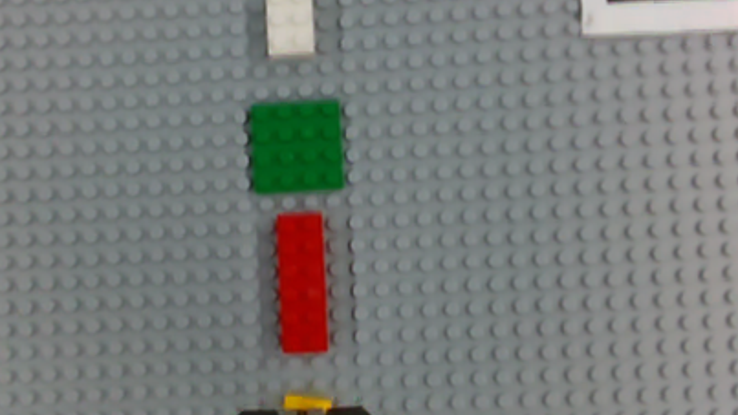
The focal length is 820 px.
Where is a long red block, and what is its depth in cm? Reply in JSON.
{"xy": [299, 225], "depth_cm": 28.5}
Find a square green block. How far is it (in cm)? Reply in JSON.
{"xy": [295, 128], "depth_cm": 29.1}
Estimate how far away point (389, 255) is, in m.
0.29
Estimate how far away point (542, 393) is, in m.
0.28
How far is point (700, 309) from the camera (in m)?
0.28
